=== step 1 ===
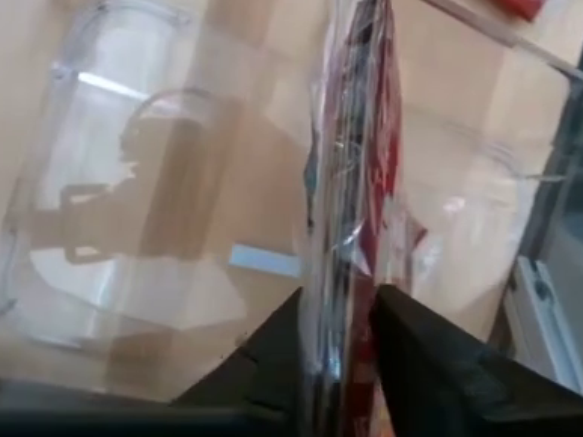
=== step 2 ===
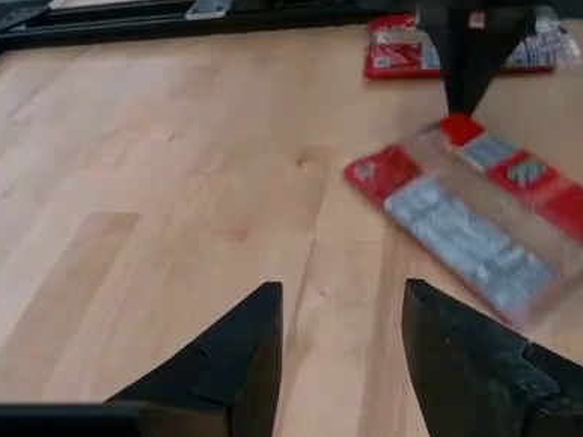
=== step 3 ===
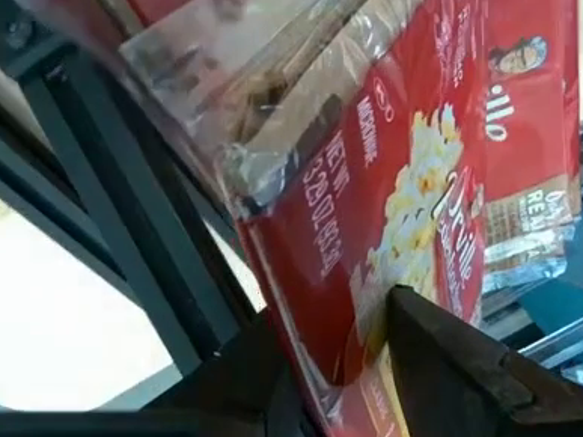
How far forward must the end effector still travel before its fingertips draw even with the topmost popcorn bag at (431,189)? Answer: 2.2 centimeters.
